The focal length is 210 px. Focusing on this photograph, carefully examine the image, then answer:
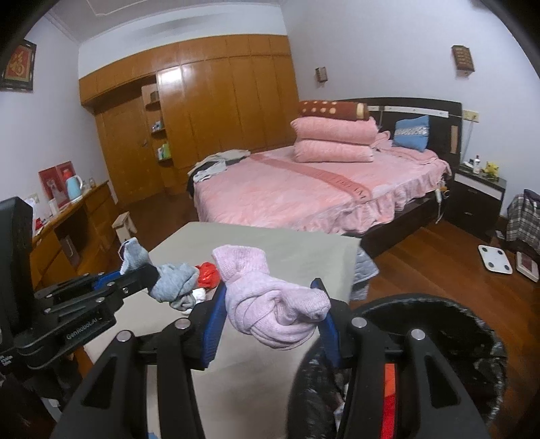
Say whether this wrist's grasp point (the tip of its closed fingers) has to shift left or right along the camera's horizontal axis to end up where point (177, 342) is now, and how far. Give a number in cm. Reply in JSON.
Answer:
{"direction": "left", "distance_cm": 3.5}

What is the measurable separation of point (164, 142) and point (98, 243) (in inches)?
82.52

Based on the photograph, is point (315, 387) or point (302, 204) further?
point (302, 204)

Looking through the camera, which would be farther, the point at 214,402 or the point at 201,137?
the point at 201,137

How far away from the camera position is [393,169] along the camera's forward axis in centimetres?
115.5

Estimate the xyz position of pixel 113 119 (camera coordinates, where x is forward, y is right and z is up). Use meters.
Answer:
(2.435, -2.734, 1.936)

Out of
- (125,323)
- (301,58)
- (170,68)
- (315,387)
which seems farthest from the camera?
(301,58)

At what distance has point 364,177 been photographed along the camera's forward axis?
1063mm

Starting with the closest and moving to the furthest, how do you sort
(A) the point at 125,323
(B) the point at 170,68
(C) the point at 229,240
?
(A) the point at 125,323
(C) the point at 229,240
(B) the point at 170,68

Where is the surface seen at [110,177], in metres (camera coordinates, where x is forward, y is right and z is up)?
(2.832, -2.870, 0.957)

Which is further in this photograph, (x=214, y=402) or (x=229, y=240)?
(x=229, y=240)

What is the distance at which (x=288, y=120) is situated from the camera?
10.825 ft

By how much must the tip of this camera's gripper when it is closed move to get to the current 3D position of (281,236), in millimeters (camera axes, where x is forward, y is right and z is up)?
(437, 29, 20)

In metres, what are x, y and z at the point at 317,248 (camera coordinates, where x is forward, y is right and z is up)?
(0.494, 0.114, -0.044)

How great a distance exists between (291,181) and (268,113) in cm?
261.8

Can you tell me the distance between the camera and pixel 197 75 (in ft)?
7.76

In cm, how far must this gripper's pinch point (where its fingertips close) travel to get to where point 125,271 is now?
12.6

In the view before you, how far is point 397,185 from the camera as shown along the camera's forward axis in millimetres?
1002

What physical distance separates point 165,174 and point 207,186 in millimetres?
2263

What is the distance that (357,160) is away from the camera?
4.262 ft

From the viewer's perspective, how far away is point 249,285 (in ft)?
0.33

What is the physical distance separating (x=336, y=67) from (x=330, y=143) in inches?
74.43

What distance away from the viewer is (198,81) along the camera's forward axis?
7.927ft

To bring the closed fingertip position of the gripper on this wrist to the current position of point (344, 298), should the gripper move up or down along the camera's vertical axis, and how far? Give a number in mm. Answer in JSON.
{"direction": "down", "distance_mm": 96}

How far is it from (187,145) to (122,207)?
176.7 cm

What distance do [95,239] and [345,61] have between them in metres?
3.49

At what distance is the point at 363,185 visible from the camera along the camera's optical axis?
97.0 centimetres
